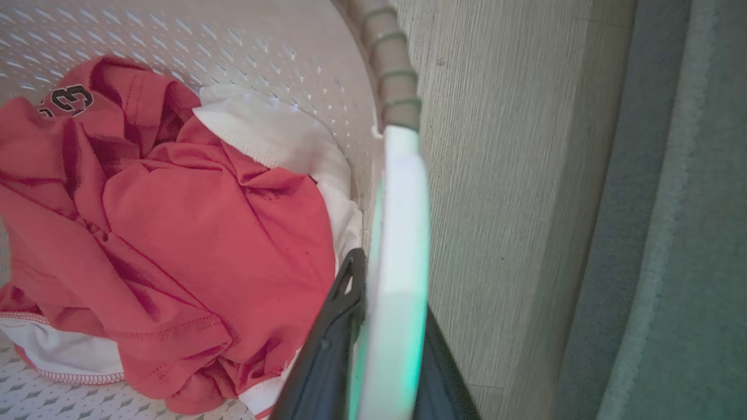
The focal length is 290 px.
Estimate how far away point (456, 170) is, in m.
0.23
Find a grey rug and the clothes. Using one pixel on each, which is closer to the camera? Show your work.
Grey rug: pixel (671, 233), depth ≈ 10.5 cm
Clothes: pixel (192, 233), depth ≈ 16.7 cm
Compare the depths: 10.5 < 16.7
Closer to the camera: grey rug
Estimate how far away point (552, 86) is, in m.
0.22
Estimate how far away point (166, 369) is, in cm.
15.6
